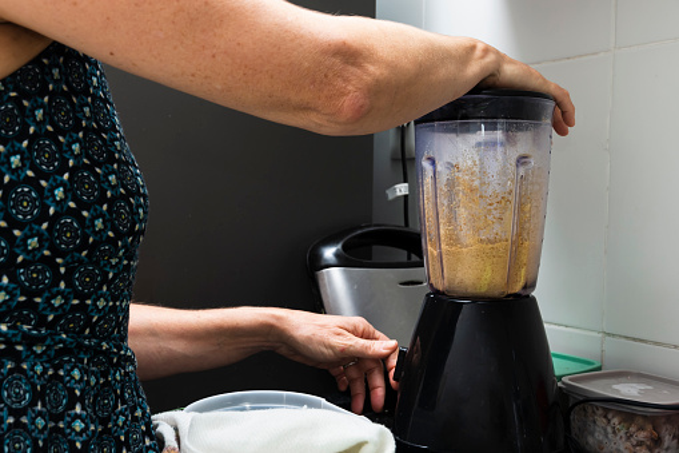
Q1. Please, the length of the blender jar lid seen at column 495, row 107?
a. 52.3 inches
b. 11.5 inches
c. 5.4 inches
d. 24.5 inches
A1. c

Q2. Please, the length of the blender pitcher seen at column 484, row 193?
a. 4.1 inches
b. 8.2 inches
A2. b

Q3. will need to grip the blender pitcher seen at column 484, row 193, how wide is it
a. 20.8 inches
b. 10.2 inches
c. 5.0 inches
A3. c

